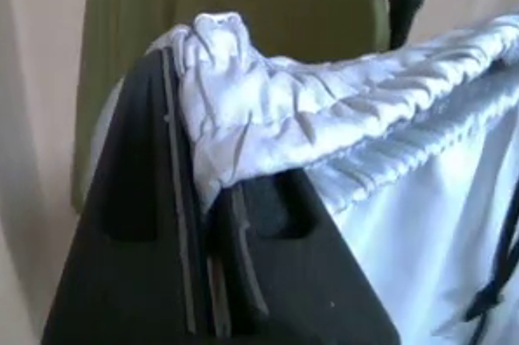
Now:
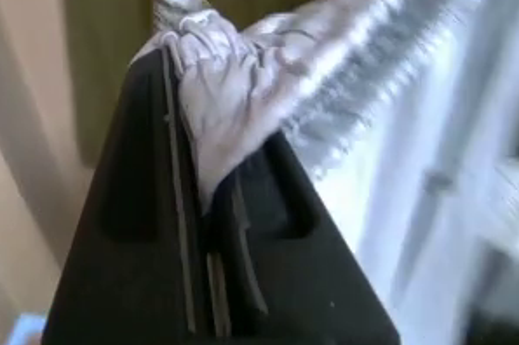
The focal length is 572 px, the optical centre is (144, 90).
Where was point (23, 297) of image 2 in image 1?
out of view
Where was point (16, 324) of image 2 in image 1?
out of view
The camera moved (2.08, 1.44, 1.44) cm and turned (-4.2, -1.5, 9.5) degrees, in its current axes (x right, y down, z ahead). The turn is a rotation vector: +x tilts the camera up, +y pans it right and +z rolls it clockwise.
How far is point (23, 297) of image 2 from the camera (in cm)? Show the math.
In image 1: out of view, so can't triangulate
Depth by eye ≈ 83.6 cm
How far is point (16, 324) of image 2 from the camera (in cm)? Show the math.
In image 1: out of view, so can't triangulate
Depth by eye ≈ 88.5 cm
